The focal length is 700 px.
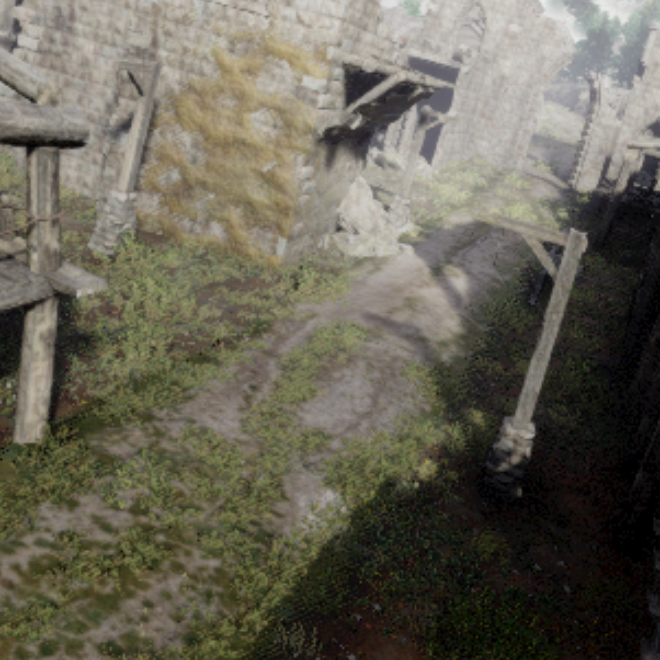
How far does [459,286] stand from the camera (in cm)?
2170

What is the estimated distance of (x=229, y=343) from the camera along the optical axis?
1597 centimetres

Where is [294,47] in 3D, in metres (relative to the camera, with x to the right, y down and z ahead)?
(-1.00, -7.68, 18.41)

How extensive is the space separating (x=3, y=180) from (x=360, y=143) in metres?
11.2

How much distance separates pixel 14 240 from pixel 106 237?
8280 mm

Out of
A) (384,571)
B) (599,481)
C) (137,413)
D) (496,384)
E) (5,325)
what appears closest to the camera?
(384,571)

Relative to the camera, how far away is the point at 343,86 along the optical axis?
19.8 m

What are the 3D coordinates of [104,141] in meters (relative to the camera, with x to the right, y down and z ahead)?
(-7.01, -6.02, 22.69)

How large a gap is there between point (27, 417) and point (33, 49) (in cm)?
1556

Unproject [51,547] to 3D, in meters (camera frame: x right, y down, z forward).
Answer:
(-3.27, 2.49, 9.95)

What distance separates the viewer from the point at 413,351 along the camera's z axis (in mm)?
17073

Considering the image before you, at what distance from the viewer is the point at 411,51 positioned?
35.1 m

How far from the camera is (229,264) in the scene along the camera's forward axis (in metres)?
20.1

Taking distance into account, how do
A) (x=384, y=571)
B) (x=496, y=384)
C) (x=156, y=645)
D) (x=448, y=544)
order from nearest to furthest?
(x=156, y=645)
(x=384, y=571)
(x=448, y=544)
(x=496, y=384)

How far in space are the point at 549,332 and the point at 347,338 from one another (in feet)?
19.3

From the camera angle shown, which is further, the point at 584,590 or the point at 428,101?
the point at 428,101

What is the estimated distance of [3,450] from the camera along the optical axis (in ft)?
38.1

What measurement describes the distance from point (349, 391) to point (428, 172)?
22817mm

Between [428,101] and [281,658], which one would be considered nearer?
[281,658]

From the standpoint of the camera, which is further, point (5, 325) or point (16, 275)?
point (5, 325)

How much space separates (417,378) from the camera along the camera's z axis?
15941mm

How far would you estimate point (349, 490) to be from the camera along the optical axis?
39.2 feet

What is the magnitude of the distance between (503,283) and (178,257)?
10231mm
